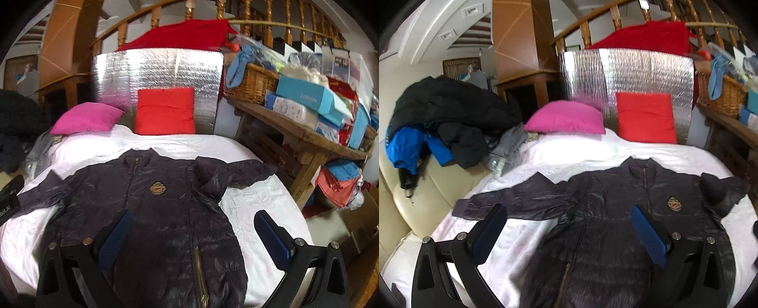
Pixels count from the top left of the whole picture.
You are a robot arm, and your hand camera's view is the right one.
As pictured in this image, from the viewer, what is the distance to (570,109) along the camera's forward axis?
2.216 feet

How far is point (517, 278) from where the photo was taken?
0.217 meters

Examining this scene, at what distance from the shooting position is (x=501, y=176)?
0.595 meters

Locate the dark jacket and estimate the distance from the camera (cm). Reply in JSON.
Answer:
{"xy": [615, 213], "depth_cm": 33.9}

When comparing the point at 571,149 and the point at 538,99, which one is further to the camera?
the point at 538,99

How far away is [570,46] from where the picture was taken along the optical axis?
3.210 m

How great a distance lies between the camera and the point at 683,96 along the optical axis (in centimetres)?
68.1

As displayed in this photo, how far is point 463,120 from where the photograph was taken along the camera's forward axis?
461 mm

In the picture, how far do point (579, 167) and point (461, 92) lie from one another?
0.637m

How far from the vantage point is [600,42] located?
2.359ft

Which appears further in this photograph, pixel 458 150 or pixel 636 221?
pixel 458 150

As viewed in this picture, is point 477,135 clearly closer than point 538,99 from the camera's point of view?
Yes

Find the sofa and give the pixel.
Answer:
(434, 189)

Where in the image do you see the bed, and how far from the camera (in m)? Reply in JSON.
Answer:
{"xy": [573, 151], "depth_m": 0.649}

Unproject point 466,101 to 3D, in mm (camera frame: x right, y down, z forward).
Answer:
(-439, -263, 481)

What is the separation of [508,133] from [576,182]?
43.2 centimetres

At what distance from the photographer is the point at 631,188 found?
1.316 ft

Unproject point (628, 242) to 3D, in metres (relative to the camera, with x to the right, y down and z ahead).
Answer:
(0.130, 0.172, 0.259)

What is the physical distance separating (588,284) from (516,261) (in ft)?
0.545

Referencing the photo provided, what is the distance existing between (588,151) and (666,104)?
0.638 m
